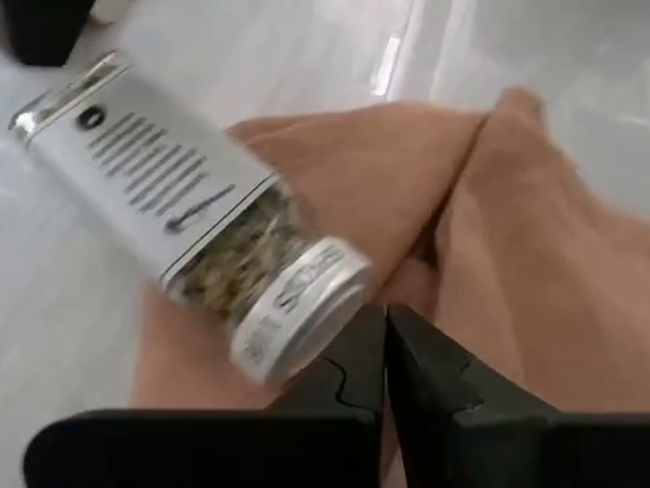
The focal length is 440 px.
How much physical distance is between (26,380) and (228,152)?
100mm

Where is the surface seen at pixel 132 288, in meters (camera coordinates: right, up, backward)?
(-0.068, -0.016, -0.158)

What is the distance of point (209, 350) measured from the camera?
13.6 centimetres

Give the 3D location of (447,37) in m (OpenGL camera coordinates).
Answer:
(0.062, 0.104, -0.219)

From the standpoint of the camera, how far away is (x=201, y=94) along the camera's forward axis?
0.626 feet

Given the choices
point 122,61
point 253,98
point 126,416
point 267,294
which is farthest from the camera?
point 253,98

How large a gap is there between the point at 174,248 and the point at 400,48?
6.21 inches

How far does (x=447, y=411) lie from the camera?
0.06 m

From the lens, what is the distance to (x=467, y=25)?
224mm

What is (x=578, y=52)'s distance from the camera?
0.23 metres

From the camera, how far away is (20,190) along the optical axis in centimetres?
16.7

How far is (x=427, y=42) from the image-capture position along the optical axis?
0.22 meters

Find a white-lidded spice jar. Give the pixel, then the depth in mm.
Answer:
(169, 191), 120 mm

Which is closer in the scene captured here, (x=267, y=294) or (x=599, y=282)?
(x=267, y=294)

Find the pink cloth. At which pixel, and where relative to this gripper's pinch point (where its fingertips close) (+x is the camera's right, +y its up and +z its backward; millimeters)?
(547,286), offset (60, 6, -36)

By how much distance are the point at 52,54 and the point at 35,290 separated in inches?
3.11

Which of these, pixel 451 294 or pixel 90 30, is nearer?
pixel 451 294

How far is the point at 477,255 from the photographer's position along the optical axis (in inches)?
5.77

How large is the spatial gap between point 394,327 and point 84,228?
0.13 metres
